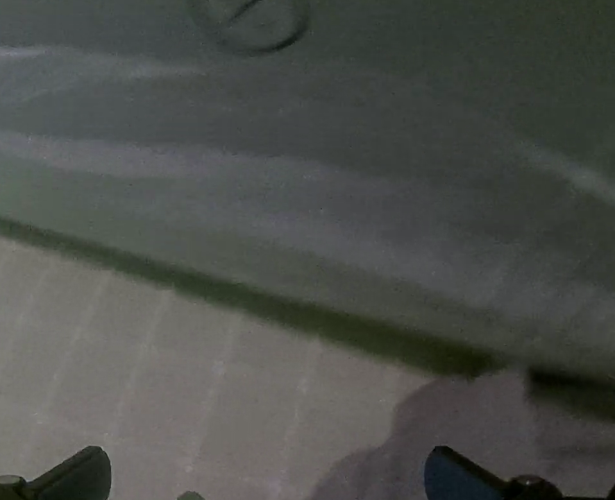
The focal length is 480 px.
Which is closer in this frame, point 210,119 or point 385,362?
point 210,119

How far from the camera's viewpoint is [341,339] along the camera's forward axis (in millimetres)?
234

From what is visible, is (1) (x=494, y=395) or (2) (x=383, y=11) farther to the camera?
(1) (x=494, y=395)

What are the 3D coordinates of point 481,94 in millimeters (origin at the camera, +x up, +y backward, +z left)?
(47, -131, -51)

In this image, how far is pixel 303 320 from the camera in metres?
0.241

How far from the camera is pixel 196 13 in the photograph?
130 millimetres

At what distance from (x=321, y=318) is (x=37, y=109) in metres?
0.169

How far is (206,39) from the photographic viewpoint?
5.47 inches

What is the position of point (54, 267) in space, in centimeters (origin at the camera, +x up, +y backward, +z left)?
(-0.6, -26.0, 15.1)

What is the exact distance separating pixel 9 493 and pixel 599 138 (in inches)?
7.12

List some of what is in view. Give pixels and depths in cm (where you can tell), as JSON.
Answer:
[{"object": "white garment", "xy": [203, 141], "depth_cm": 17.5}, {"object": "green checked bedsheet", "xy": [11, 334], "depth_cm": 22.9}, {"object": "pale lilac fleecy garment", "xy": [492, 448]}]

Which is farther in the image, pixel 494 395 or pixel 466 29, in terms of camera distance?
pixel 494 395

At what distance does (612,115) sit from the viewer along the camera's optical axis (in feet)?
0.390

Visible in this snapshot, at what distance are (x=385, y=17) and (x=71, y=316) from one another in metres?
0.215

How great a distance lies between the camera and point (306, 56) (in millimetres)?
137

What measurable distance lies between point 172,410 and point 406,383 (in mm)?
110

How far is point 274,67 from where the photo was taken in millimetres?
144

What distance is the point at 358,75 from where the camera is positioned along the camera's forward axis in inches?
5.45
